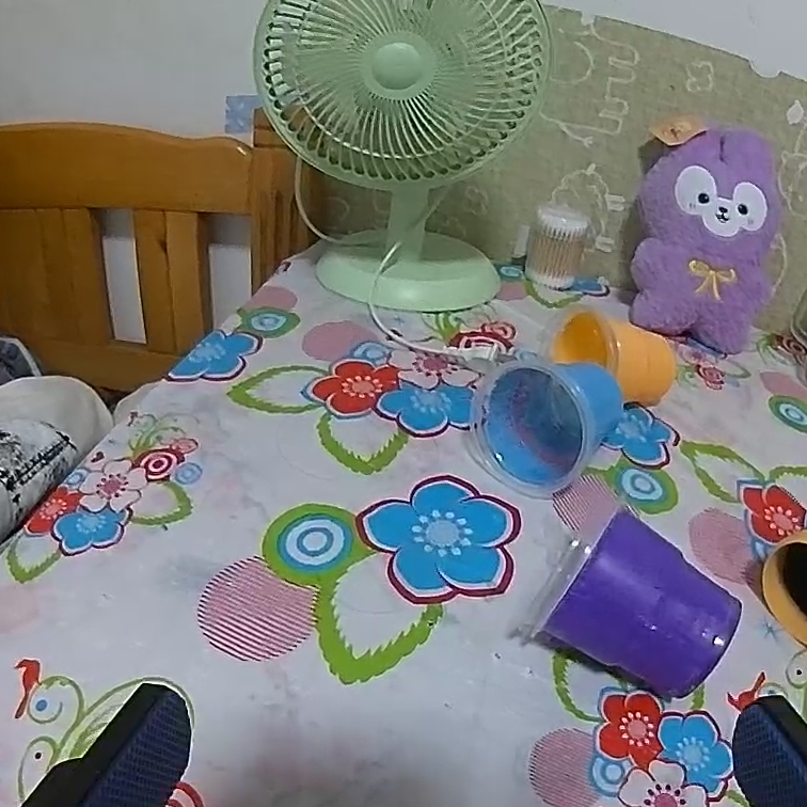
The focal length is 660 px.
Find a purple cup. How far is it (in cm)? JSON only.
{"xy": [624, 598], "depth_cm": 25.6}
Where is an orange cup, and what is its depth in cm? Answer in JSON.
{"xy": [643, 362], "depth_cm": 43.3}
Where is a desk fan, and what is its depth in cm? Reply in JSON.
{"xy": [399, 44], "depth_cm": 36.8}
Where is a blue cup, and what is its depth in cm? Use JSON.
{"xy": [542, 420], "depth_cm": 39.6}
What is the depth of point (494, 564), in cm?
33.8
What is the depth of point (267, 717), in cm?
25.2
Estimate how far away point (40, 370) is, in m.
0.799
